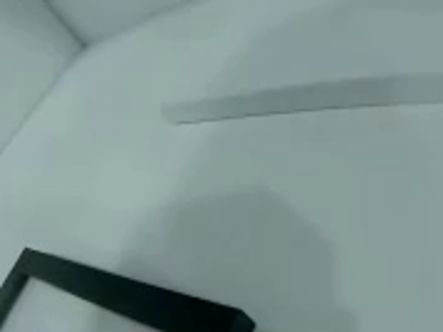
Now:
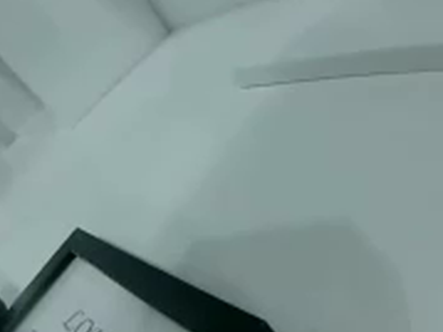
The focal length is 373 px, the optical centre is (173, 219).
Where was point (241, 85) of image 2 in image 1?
[171, 118]
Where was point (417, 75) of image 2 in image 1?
[380, 104]
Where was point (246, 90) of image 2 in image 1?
[178, 124]
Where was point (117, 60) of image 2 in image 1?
[29, 86]
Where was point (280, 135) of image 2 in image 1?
[228, 187]
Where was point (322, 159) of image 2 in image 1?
[284, 223]
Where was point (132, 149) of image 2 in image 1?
[57, 201]
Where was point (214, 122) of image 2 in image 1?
[146, 167]
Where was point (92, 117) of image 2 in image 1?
[10, 155]
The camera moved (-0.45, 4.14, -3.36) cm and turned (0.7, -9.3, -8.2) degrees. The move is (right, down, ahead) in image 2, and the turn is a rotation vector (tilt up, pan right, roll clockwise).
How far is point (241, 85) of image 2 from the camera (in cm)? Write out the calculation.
Match in image 1: (171, 118)
Lens distortion: too large to triangulate
Estimated depth ≈ 27.3 cm
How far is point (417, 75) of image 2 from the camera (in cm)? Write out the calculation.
Match in image 1: (380, 104)
Lens distortion: too large to triangulate
Estimated depth ≈ 17.1 cm
